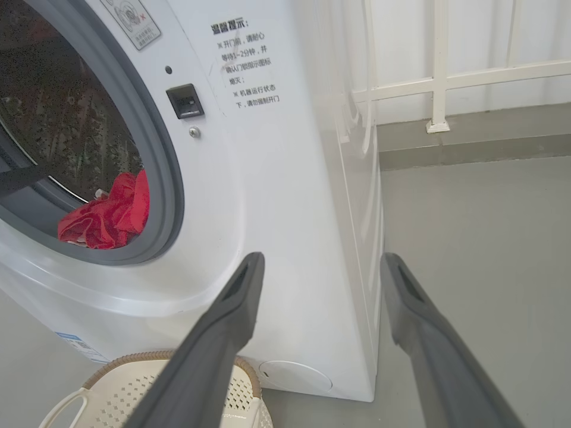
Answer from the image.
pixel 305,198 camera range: 19.8 centimetres
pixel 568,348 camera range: 37.1 centimetres
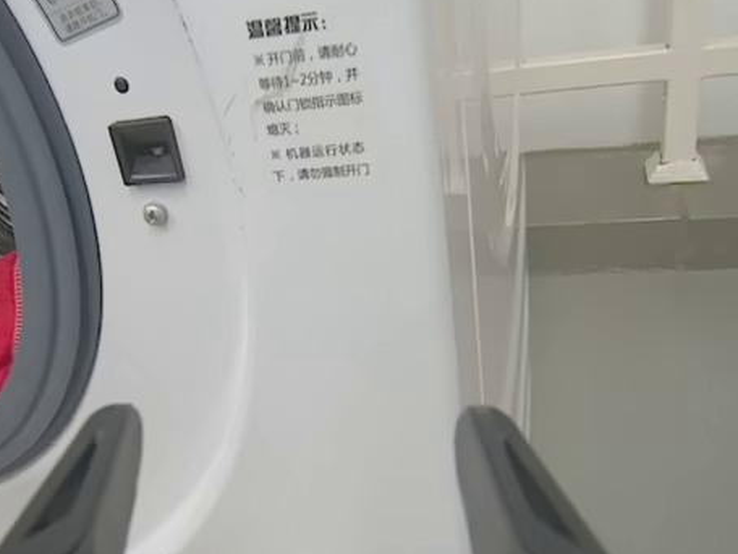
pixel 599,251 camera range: 95.1 centimetres
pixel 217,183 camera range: 24.0 centimetres
